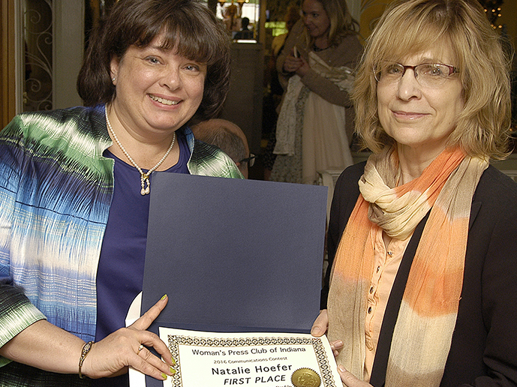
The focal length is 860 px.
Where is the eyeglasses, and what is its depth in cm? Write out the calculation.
Location: (419, 73)
Edges: (373, 72), (458, 72)
Apparent size = 458 − 373 = 85 px
Actual size ≈ 13.4 cm
Distance from the camera = focal length × actual size ÷ apparent size = 860 × 13.4 ÷ 85 = 135.6 cm
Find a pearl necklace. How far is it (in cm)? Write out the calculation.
Location: (132, 160)
Edges: (106, 108), (152, 172)
Apparent size = √((152 − 106)² + (172 − 108)²) = 79 px
Actual size ≈ 13.3 cm
Distance from the camera = focal length × actual size ÷ apparent size = 860 × 13.3 ÷ 79 = 144.8 cm
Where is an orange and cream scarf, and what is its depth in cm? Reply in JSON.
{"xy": [425, 269], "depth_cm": 133.6}
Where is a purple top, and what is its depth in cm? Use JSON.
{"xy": [123, 265], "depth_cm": 137.3}
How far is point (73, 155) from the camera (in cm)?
139.2
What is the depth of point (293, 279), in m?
1.295
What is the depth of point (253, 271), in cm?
128.3
